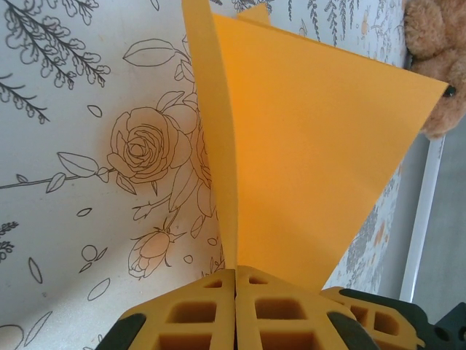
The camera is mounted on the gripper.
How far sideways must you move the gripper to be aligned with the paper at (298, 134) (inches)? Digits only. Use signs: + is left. -1.0
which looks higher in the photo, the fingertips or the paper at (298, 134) the paper at (298, 134)
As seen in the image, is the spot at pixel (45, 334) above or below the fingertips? below
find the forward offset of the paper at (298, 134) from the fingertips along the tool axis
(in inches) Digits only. 1.8
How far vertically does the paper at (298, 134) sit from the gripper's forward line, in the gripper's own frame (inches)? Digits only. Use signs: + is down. -1.4
